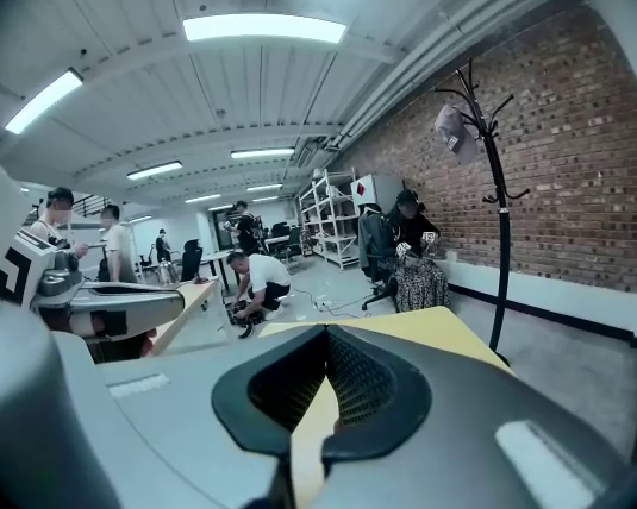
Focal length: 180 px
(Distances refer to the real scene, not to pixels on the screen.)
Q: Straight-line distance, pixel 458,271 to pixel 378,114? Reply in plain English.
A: The distance of pixel 458,271 from pixel 378,114 is about 2.40 m.
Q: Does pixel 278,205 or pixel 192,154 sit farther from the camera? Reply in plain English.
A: Measured from the camera, the farther of pixel 278,205 and pixel 192,154 is pixel 278,205.
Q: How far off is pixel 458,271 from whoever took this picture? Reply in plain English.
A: Seen from the camera, pixel 458,271 lies at a depth of 1.74 m.
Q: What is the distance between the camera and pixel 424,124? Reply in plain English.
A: Pixel 424,124 has a depth from the camera of 1.60 m.
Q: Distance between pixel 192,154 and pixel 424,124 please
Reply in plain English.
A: Taking depth into account, pixel 192,154 and pixel 424,124 are 4.15 m apart.
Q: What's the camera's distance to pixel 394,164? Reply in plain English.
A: Pixel 394,164 lies at roughly 2.28 m from the camera.
